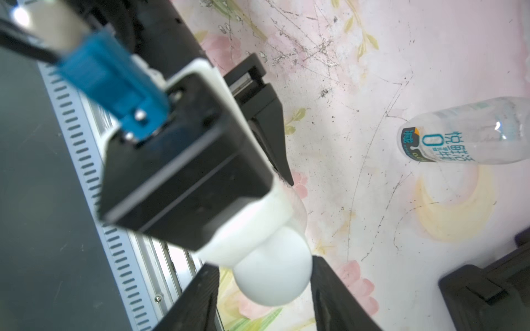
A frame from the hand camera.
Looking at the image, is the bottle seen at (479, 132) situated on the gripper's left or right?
right

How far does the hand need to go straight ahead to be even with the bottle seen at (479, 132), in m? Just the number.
0.134

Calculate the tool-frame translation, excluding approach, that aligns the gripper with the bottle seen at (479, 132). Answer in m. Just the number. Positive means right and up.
[0.236, 0.024]

